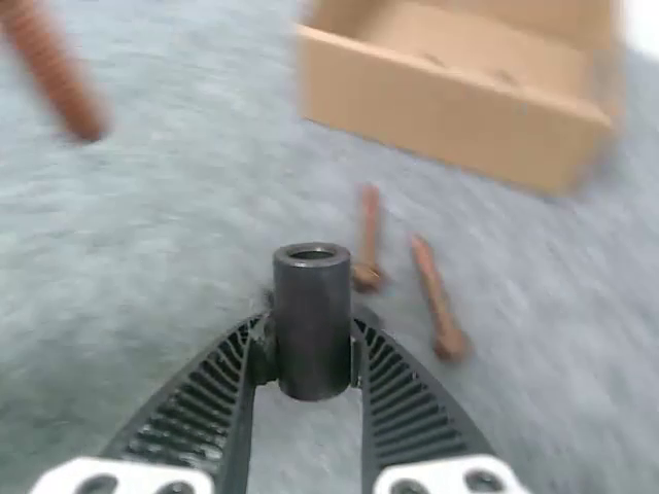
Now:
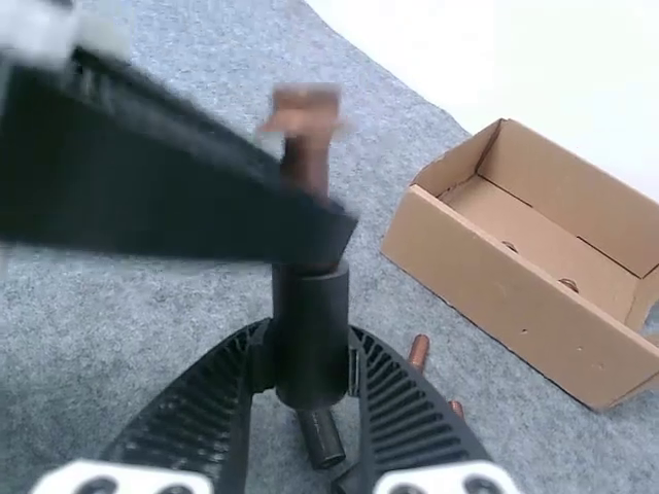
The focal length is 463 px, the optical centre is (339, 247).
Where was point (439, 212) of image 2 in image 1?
[342, 50]
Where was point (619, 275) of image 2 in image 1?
[562, 52]
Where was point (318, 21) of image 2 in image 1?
out of view
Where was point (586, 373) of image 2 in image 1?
[537, 163]
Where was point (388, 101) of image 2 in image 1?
out of view
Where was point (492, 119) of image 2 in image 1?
out of view
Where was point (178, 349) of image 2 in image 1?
[132, 283]
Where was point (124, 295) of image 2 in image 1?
[59, 253]
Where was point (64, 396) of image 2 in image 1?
[38, 363]
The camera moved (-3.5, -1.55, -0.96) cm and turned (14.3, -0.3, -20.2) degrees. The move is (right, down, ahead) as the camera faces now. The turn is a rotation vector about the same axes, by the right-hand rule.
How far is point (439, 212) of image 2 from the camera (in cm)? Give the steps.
Same point in image 1: (342, 50)
Lens distortion: small
With the camera's turn undone = (342, 50) rotated by (-14.3, 0.3, 20.2) degrees = (388, 186)
Parallax in x = 388 − 439 = -51 px
Pixels from centre = 388 − 339 = 49 px
Depth = (focal length × move right − pixels from centre × move ahead) / parallax = (463 × (-3.5) − 49 × (-0.96)) / (-51) = (-1620.5 − (-47.04)) / (-51) = -1573.46 / (-51) = 30.9 cm
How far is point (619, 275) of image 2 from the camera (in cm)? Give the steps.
Same point in image 1: (562, 52)
Lens distortion: small
With the camera's turn undone = (562, 52) rotated by (-14.3, 0.3, 20.2) degrees = (586, 258)
Parallax in x = 586 − 619 = -33 px
Pixels from centre = 586 − 339 = 247 px
Depth = (focal length × move right − pixels from centre × move ahead) / parallax = (463 × (-3.5) − 247 × (-0.96)) / (-33) = (-1620.5 − (-237.12)) / (-33) = -1383.38 / (-33) = 41.9 cm
